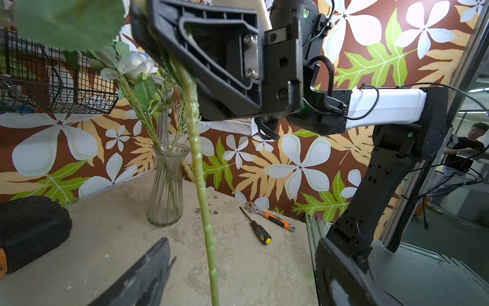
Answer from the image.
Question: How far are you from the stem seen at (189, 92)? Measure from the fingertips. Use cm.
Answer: 8.5 centimetres from the fingertips.

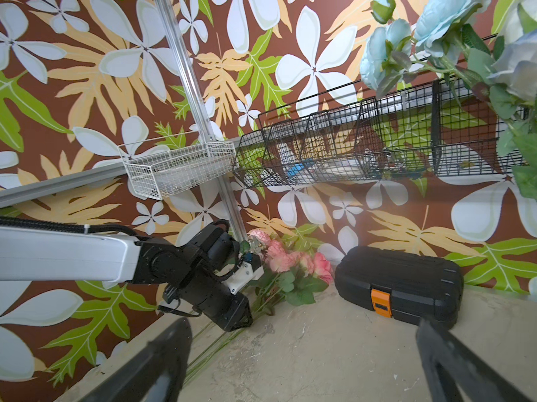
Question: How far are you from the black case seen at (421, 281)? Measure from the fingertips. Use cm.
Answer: 42.6 centimetres from the fingertips.

